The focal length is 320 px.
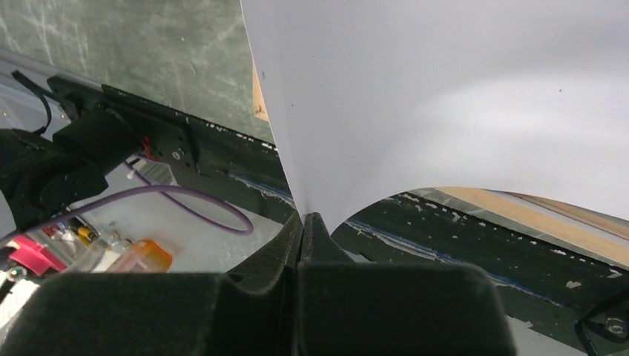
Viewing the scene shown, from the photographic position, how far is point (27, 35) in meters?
0.350

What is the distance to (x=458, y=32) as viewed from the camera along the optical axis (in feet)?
0.571

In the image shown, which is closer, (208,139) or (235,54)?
(235,54)

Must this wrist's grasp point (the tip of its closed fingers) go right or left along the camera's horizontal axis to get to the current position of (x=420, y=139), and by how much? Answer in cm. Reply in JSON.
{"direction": "right", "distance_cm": 7.3}

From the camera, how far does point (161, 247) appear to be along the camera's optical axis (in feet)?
2.088

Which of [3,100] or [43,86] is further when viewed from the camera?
[3,100]

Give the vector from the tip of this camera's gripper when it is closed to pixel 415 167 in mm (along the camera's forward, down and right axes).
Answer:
(77, -25, 73)

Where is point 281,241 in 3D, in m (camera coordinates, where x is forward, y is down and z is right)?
(0.101, 0.020, -0.012)

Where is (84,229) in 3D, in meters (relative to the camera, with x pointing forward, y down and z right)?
(0.744, 0.124, -0.552)

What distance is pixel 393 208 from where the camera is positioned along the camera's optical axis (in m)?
0.295

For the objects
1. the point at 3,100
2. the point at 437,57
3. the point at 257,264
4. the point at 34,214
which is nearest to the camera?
the point at 257,264

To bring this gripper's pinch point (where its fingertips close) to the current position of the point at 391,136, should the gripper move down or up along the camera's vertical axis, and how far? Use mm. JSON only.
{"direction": "up", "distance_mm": 45}

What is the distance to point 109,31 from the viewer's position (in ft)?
0.958

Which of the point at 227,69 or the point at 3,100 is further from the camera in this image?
the point at 3,100

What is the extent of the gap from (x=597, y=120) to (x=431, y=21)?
107 millimetres

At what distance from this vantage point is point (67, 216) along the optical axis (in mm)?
307

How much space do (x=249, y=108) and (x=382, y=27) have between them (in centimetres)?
14.5

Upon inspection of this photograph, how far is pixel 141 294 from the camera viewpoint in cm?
3.2

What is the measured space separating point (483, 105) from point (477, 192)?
0.225ft

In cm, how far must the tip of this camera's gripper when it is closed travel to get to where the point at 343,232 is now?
20.2

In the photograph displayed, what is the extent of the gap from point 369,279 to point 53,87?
486 millimetres

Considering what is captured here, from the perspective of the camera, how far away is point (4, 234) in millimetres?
266

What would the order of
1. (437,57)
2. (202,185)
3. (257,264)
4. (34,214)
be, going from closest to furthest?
(257,264)
(437,57)
(34,214)
(202,185)

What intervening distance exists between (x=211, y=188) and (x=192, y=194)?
3.9cm

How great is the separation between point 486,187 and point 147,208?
514mm

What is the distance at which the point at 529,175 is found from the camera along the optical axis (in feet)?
0.673

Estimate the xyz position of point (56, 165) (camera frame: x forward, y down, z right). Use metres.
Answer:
(0.289, -0.010, -0.239)
